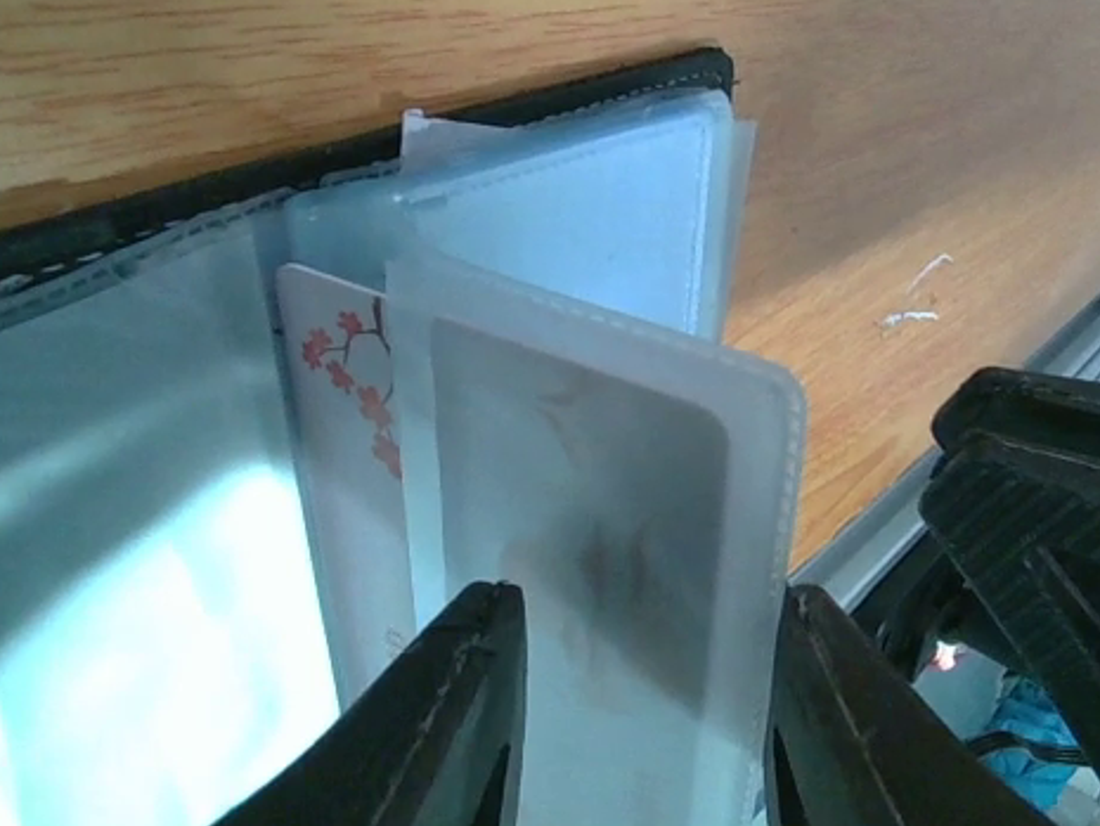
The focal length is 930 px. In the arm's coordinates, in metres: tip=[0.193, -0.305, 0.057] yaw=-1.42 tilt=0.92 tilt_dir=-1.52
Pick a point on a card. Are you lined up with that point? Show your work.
Card: pixel (339, 341)
Where the gripper would land, going straight down: (644, 633)
Gap right in the picture ≈ -0.006 m
Gap up in the picture ≈ 0.024 m
Picture right, in the arm's axes = (cos(yaw), sin(yaw)) = (cos(-1.42), sin(-1.42)) = (0.150, -0.989)
Picture up, in the arm's axes = (-sin(yaw), cos(yaw)) = (0.989, 0.150)
Move = gap right × picture right + gap up × picture up = -0.006 × (0.150, -0.989) + 0.024 × (0.989, 0.150) = (0.023, 0.010) m
New position = tip + move = (0.193, -0.305) + (0.023, 0.010) = (0.216, -0.295) m
Length of the move = √(0.023² + 0.010²) = 0.025 m
Lined up (within 0.02 m)? 0.025 ≥ 0.02, so no
